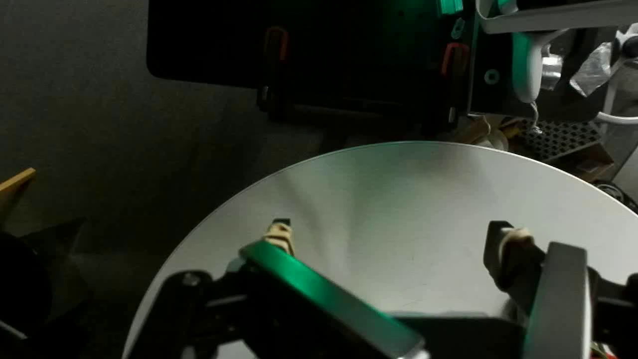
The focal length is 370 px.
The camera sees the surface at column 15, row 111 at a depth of 65.3 in.
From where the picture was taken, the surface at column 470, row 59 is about 18.3 in away.
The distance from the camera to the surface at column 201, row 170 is 63.4 in.
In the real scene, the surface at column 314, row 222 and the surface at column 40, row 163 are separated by 68.1 in, point to point.
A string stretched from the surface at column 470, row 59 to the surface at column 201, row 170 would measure 53.4 in.
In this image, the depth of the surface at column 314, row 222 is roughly 20.4 in.
